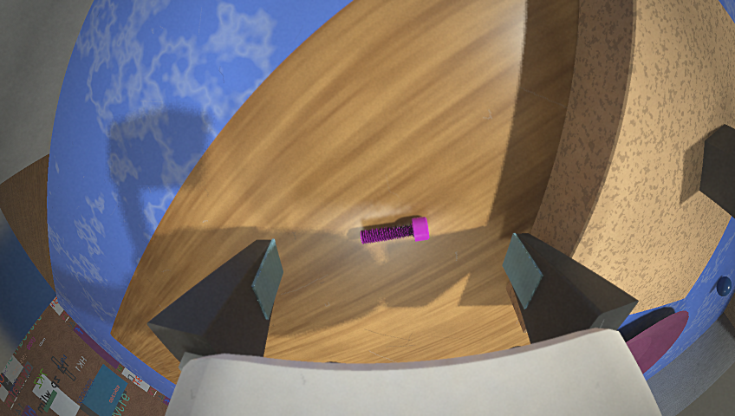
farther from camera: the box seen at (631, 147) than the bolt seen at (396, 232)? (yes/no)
No
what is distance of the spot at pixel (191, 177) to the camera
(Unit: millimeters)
106 mm
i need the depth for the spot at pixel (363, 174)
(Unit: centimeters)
10.2 cm
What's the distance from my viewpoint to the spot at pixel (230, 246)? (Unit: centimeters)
12.5 cm
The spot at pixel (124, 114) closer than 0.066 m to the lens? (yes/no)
No
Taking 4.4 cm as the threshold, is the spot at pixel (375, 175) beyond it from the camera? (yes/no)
Yes
